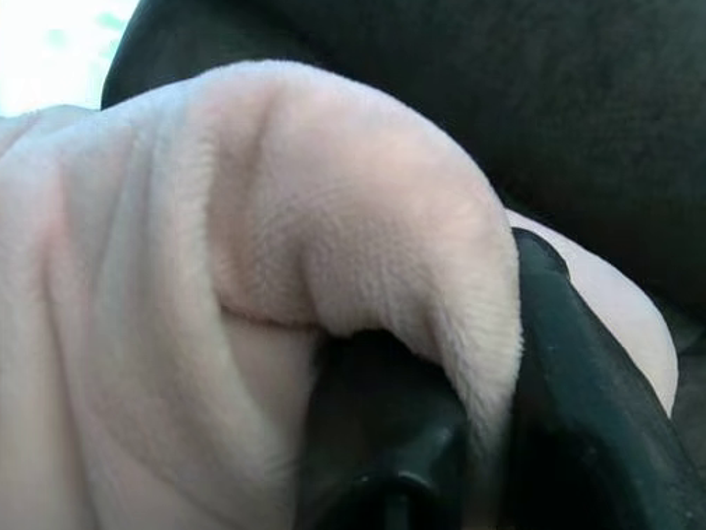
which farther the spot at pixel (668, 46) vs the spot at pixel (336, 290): The spot at pixel (668, 46).
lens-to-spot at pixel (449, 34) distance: 41.8 cm.
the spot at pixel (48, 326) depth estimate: 8.0 cm.
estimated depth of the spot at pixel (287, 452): 6.6 cm.
